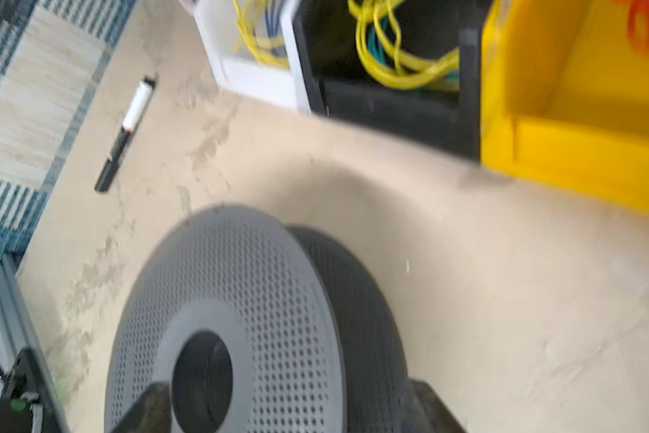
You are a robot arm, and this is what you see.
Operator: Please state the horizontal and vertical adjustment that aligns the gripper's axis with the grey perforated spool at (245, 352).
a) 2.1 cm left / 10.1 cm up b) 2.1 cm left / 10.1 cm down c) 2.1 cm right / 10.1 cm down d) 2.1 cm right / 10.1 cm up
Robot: b)
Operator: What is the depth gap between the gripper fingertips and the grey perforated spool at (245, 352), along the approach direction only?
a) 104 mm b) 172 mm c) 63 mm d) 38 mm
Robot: a)
